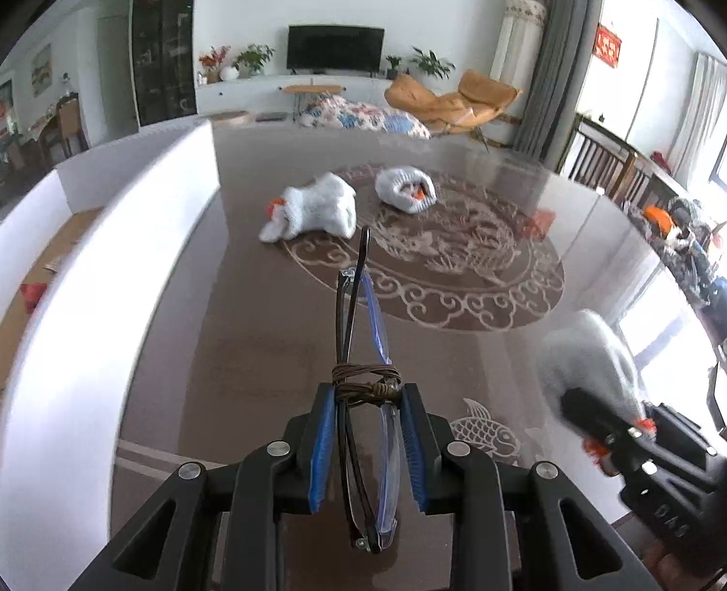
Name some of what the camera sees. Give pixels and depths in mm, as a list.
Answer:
- white-walled box (145, 233): 201 mm
- table (256, 339): 216 mm

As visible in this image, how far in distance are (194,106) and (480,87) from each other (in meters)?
2.717

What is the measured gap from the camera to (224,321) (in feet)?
0.733

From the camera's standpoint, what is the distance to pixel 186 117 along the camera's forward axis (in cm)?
234.7

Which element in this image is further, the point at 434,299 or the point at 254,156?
the point at 254,156

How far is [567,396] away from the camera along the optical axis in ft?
0.461

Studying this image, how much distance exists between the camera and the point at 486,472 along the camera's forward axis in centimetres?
6.4

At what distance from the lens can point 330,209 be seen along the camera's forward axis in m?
0.281

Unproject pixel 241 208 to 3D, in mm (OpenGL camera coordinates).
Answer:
(-150, 109, -334)

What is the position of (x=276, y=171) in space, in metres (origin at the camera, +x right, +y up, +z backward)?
(-0.130, 0.189, -0.409)

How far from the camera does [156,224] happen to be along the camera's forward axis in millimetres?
218

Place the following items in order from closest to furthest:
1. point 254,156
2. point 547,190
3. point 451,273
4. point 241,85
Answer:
point 451,273, point 254,156, point 547,190, point 241,85

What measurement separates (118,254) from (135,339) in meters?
0.072

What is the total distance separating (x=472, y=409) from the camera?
0.638 feet

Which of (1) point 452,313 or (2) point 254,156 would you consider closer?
(1) point 452,313

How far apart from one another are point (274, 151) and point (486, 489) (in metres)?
0.540

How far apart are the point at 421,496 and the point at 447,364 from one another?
161 millimetres

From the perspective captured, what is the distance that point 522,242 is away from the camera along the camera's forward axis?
35.5 cm
